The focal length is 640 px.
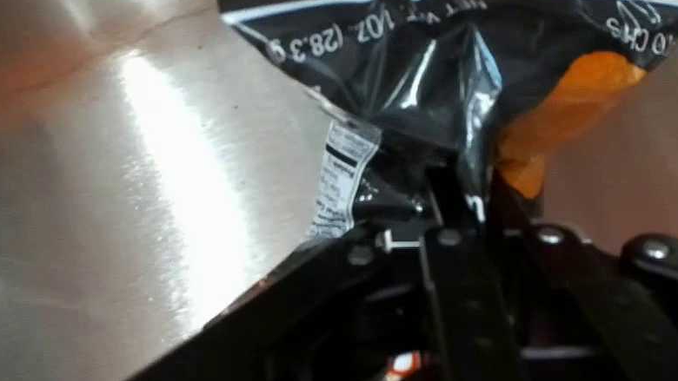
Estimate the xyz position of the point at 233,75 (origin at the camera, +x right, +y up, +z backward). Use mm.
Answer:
(-39, 42, -231)

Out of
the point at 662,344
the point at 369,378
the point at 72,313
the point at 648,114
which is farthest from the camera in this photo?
the point at 72,313

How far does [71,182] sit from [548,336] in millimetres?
200

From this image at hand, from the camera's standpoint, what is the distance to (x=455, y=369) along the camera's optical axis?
0.279ft

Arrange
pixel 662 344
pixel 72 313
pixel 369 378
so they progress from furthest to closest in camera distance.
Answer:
pixel 72 313, pixel 369 378, pixel 662 344

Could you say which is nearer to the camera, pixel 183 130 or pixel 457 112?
pixel 457 112

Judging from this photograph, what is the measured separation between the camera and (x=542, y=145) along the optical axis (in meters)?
0.161

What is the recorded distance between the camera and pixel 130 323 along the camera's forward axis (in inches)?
10.85

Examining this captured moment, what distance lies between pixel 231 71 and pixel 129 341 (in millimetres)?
129

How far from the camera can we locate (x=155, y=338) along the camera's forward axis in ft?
0.910

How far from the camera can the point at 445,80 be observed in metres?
0.142

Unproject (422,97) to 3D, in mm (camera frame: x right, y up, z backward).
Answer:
(19, 21, -143)

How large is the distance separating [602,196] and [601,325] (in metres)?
0.154

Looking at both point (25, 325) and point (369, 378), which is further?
point (25, 325)

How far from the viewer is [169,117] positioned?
239mm

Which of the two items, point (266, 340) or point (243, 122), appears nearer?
point (266, 340)

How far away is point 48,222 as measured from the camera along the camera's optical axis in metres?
0.259

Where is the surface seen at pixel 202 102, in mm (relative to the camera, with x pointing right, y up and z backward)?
(-51, 33, -236)

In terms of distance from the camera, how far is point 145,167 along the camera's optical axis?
24.8 centimetres

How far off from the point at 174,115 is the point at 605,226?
0.167 m

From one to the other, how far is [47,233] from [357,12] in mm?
182

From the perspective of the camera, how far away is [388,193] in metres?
0.163

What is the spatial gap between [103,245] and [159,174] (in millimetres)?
41
